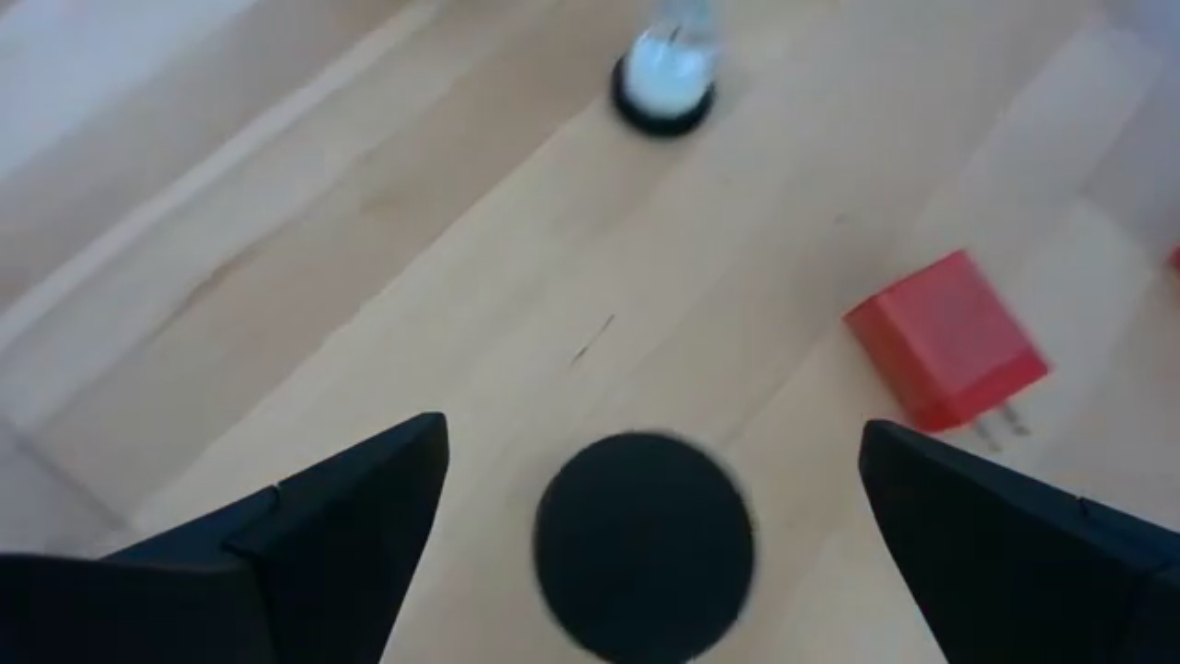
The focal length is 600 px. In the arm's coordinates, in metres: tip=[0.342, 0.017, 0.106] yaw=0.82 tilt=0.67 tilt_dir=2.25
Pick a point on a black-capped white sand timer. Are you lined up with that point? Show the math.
Black-capped white sand timer: pixel (660, 80)
Spot straight below the gripper: (636, 452)
Error right in the image ~ 0.026 m
Error up in the image ~ 0.160 m
Image right, in the arm's axes = (cos(yaw), sin(yaw)) = (cos(0.82), sin(0.82)) = (0.682, 0.731)
Image up, in the arm's axes = (-sin(yaw), cos(yaw)) = (-0.731, 0.682)
Move = error right * image right + error up * image up = 0.026 * (0.682, 0.731) + 0.160 * (-0.731, 0.682) = (-0.099, 0.128) m
Goal = tip + move = (0.342, 0.017) + (-0.099, 0.128) = (0.243, 0.145) m
Length of the move = sqrt((-0.099)**2 + 0.128**2) = 0.162 m
Lined up (within 0.02 m)? 0.162 >= 0.02, so no
